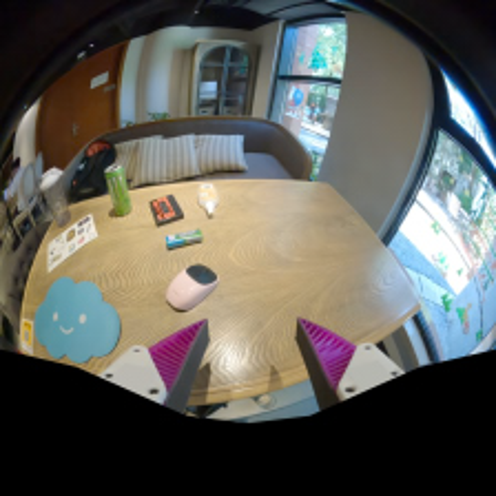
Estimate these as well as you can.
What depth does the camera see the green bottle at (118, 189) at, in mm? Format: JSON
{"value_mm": 421}
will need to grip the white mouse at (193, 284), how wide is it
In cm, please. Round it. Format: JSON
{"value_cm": 6}
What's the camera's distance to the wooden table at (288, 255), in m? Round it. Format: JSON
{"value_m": 0.44}
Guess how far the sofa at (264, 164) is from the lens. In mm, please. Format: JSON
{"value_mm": 1265}
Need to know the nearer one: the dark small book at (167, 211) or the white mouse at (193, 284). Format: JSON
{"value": "white mouse"}
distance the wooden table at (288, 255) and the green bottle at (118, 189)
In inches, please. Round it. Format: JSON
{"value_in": 19}
